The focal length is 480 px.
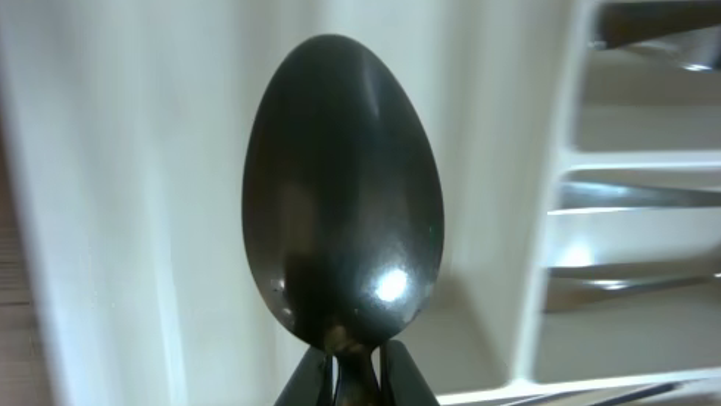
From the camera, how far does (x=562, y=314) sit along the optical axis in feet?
0.77

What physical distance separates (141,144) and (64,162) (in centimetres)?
3.1

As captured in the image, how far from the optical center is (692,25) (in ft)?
0.64

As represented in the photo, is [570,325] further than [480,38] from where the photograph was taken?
Yes

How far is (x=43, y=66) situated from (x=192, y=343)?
0.13 meters

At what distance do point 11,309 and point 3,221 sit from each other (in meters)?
0.04

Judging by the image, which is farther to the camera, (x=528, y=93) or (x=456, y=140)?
(x=456, y=140)

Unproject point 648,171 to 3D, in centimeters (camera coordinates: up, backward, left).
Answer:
(1.5, -22.7, -13.8)

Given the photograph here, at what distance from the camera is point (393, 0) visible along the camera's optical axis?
0.19 metres

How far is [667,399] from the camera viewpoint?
0.28m

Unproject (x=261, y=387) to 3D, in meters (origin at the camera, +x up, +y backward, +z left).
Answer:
(-0.090, -0.234, 0.049)

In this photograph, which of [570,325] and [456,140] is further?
[570,325]

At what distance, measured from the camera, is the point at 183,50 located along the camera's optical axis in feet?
0.60

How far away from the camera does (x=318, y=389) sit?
2.87 inches

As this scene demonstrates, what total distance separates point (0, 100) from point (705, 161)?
270mm

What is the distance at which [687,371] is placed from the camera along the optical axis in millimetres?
217

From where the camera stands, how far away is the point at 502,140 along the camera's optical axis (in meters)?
0.19

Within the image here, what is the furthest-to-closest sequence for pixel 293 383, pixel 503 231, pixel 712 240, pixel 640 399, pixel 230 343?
pixel 640 399, pixel 712 240, pixel 230 343, pixel 503 231, pixel 293 383

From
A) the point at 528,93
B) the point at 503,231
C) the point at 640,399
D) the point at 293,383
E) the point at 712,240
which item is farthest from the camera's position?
the point at 640,399

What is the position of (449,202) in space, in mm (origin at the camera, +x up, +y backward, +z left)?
(0, -218, -40)

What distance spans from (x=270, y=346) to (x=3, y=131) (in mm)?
142

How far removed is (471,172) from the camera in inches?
8.25

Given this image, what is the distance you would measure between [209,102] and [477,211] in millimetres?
122
